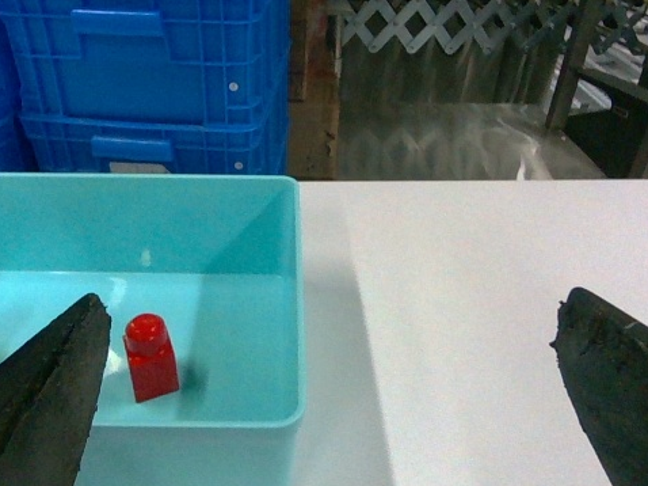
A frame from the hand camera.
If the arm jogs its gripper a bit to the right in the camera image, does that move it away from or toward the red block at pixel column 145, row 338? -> away from
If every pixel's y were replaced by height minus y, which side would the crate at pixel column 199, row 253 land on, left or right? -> left
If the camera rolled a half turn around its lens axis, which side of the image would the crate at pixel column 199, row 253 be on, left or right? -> right
